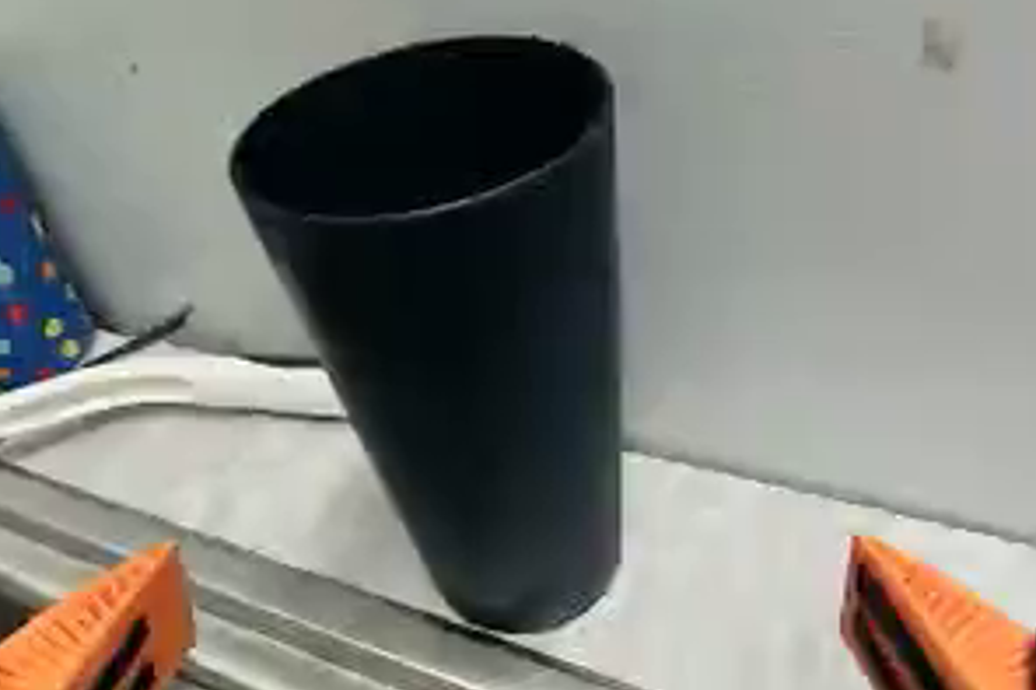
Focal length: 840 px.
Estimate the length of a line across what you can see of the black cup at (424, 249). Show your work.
Actual size: about 16.5 cm
Opposite edges: (418, 45), (436, 587)
Apparent size = sqrt((436 - 418)^2 + (587 - 45)^2) = 542 px
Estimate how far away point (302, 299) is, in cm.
19.2
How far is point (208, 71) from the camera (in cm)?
30.0
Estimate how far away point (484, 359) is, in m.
0.191
